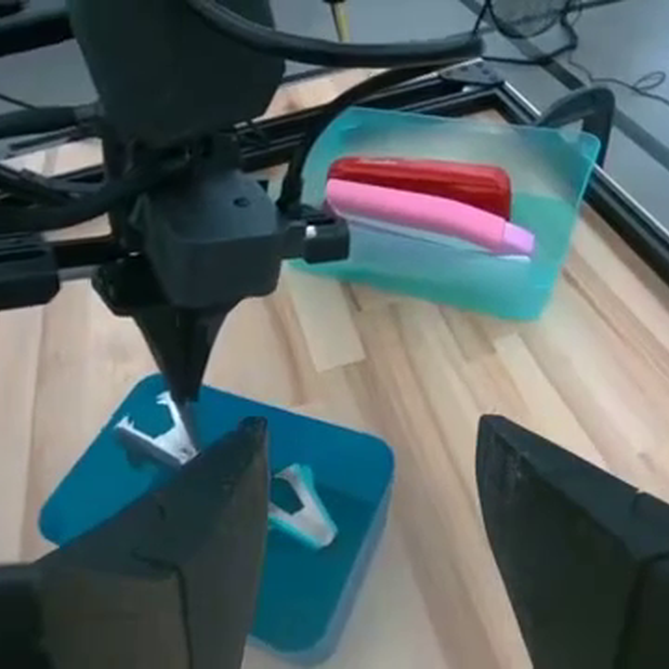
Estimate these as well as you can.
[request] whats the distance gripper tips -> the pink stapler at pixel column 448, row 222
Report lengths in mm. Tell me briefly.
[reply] The pink stapler at pixel column 448, row 222 is 395 millimetres away.
